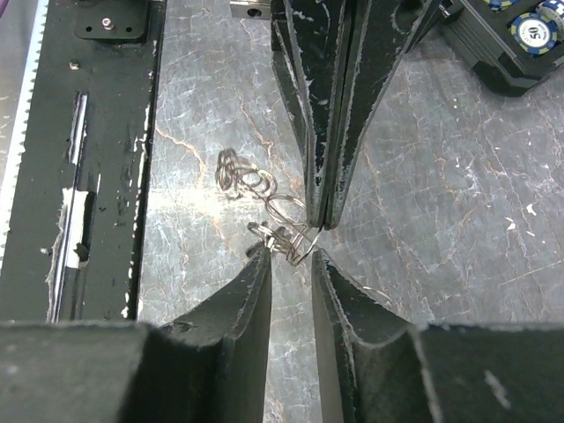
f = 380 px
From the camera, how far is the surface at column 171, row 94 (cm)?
37.4
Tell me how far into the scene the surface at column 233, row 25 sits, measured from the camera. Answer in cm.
39.0
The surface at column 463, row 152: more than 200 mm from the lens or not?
yes
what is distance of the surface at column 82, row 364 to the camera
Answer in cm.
3.2
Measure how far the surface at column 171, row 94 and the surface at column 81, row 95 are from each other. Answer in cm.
8.6
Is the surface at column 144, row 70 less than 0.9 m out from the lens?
yes
